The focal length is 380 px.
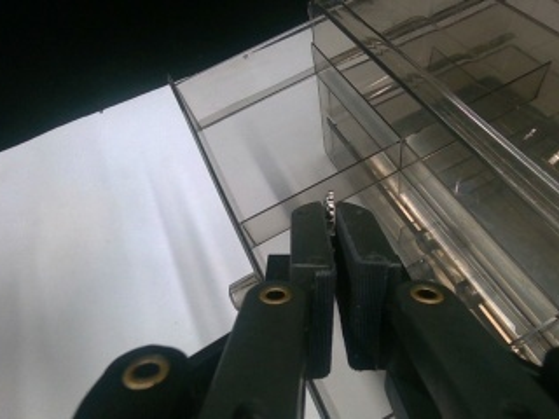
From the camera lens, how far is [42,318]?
22.2 centimetres

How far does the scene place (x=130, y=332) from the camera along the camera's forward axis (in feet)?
0.686

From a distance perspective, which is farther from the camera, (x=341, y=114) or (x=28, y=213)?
(x=28, y=213)

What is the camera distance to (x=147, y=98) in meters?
0.320

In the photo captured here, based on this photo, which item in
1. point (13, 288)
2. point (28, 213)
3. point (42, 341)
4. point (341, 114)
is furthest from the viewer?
point (28, 213)

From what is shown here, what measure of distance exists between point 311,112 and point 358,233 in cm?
21.0

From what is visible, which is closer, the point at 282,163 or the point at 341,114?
the point at 341,114

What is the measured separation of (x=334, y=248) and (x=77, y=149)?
273 millimetres

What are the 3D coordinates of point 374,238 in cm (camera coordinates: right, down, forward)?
(2.1, 0.6, 8.4)

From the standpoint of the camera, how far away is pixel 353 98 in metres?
0.165

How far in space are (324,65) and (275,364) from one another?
6.32 inches

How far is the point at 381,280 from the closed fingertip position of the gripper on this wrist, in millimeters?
40

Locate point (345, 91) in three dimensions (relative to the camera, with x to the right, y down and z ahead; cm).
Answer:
(3.0, -5.3, 17.1)

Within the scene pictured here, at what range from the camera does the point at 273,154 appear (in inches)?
10.40

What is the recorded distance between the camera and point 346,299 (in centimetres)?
8.0

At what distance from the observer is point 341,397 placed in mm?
175

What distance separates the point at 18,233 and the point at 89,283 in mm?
76

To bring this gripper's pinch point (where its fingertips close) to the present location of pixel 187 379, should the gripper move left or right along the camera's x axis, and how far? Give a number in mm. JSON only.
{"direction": "left", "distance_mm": 25}

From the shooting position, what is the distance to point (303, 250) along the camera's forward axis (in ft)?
0.268

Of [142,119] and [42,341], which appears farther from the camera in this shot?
[142,119]

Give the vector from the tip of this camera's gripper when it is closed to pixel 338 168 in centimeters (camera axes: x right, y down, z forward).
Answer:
(2.6, -3.3, 13.1)

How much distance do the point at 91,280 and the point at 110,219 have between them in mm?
43

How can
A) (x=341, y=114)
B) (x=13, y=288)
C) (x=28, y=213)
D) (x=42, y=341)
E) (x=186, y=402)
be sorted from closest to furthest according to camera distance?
(x=186, y=402) < (x=341, y=114) < (x=42, y=341) < (x=13, y=288) < (x=28, y=213)

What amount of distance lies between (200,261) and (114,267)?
0.178 feet

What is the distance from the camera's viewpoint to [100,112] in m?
0.320

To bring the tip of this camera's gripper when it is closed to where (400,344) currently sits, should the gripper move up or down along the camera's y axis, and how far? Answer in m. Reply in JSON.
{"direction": "down", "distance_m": 0.018}

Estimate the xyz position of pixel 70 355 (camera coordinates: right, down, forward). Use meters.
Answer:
(-0.113, 0.079, 0.207)
